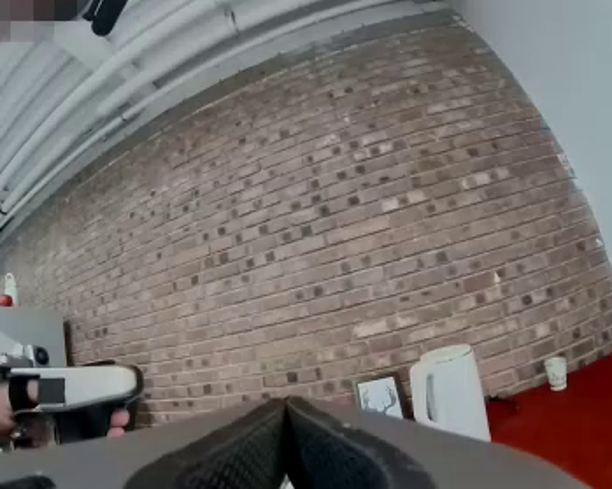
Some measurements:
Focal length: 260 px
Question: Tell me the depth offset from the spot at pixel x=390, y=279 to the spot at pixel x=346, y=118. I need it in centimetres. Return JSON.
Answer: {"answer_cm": 19.7}

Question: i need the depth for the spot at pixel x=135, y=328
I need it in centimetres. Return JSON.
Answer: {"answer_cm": 110.0}

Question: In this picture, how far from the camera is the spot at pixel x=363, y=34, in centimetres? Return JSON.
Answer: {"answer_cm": 120.7}

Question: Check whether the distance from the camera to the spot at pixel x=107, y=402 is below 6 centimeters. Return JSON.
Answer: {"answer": false}

